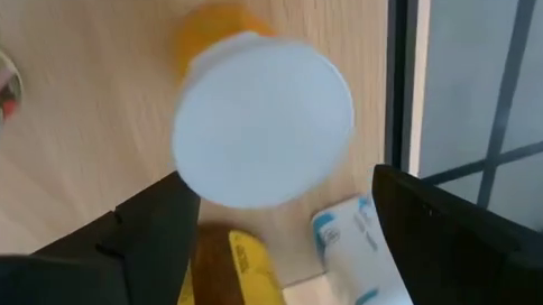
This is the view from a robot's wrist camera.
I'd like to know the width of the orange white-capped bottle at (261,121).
4.1 centimeters.
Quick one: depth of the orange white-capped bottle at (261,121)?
8.3 centimeters.
